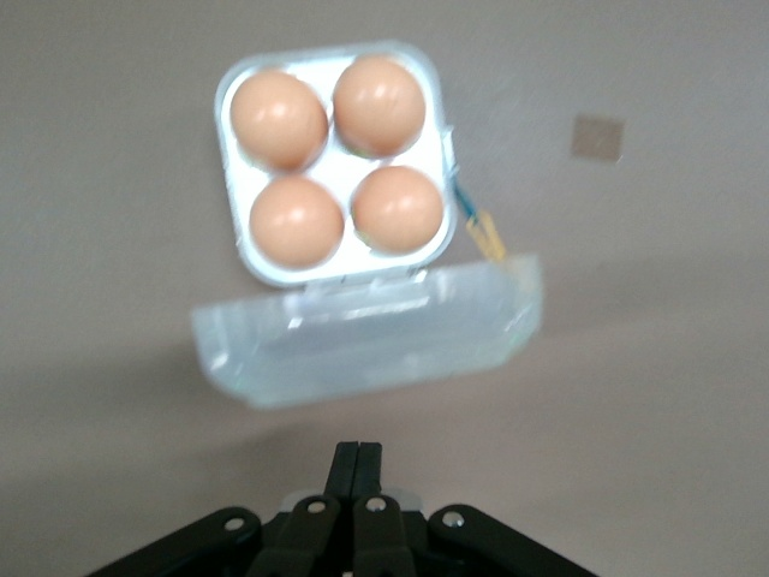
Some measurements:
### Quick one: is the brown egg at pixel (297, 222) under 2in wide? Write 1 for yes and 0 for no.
1

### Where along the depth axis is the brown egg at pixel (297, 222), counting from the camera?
18.7cm

